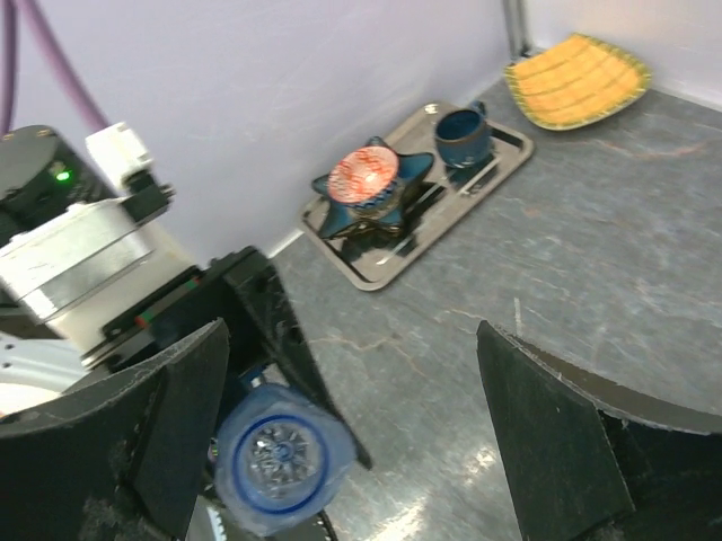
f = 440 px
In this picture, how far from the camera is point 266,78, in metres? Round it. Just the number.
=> 0.66
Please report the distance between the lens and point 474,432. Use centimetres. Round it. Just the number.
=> 48
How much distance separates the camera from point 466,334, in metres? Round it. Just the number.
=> 0.54
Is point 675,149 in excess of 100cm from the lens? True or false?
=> False.
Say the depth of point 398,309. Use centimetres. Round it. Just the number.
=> 60
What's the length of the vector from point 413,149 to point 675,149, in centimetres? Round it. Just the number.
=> 38
